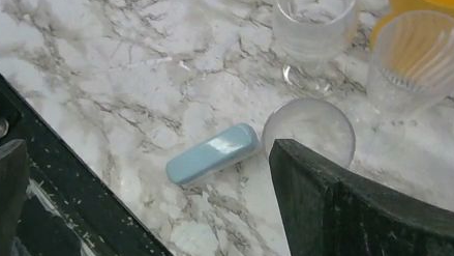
Measured across, the blue case at (236, 142) comes to 3 cm.
Lengthwise, the blue case at (236, 142) comes in at around 10 cm.
The blue case at (236, 142) has a depth from the camera of 41 cm.
